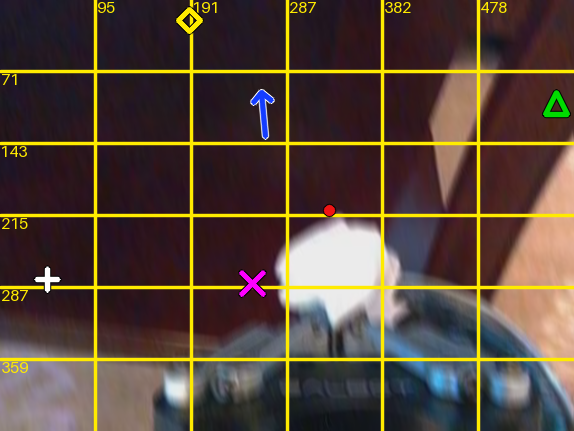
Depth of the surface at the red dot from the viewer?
About 71 cm.
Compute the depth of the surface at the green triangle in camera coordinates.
About 35 cm.
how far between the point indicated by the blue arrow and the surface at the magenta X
About 32 cm.
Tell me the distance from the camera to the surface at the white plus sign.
About 60 cm.
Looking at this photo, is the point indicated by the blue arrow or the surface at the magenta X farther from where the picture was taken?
The point indicated by the blue arrow.
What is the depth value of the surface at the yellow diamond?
About 69 cm.
